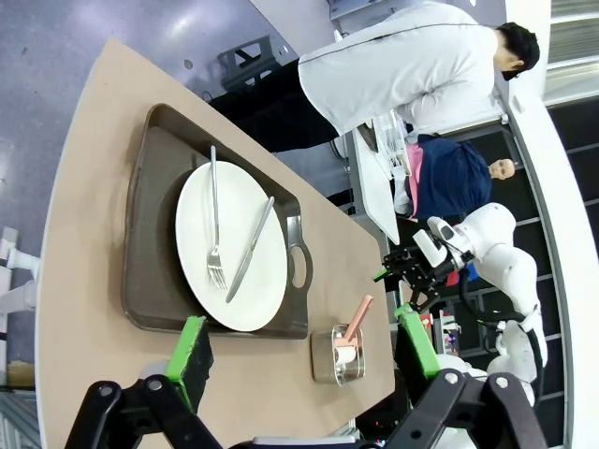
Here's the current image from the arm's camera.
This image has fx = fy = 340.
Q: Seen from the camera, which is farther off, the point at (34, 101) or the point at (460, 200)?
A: The point at (460, 200), it's more distant.
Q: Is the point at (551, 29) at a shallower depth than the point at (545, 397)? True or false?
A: True
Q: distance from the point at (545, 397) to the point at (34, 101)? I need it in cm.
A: Around 549 cm, point to point.
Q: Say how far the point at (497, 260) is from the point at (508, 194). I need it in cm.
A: About 441 cm, straight-line.
